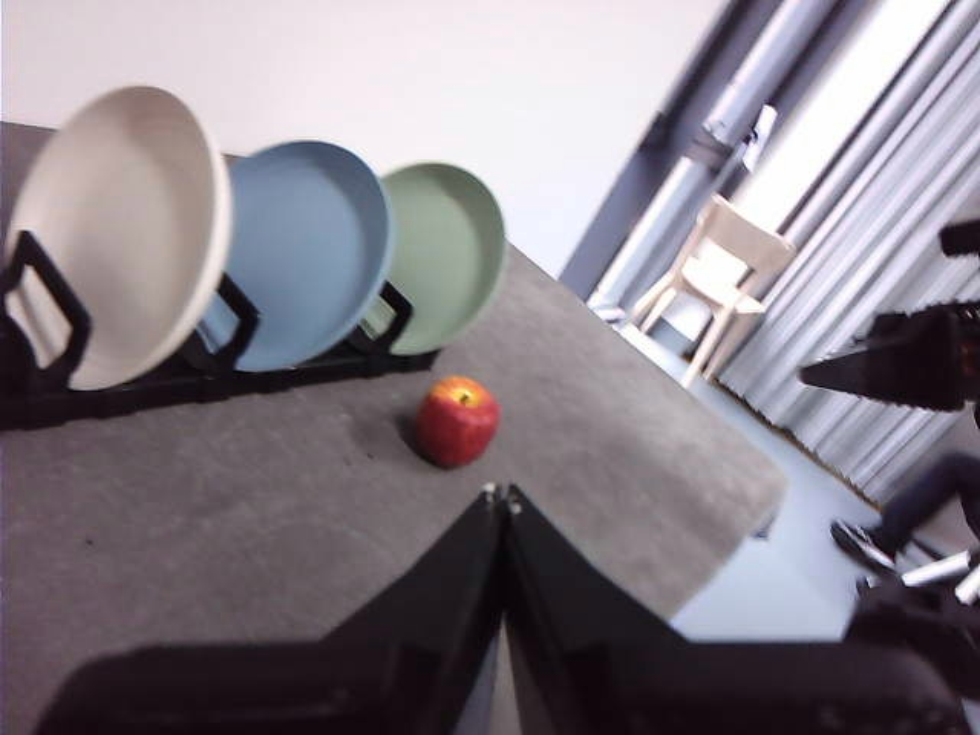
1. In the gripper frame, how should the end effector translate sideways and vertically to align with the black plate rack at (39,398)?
Go 28.6 cm to the left and 9.7 cm down.
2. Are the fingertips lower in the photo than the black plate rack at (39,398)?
Yes.
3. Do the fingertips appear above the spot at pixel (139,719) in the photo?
Yes.
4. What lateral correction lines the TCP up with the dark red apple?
About 3.6 cm to the left.
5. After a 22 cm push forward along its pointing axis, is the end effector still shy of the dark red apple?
Yes
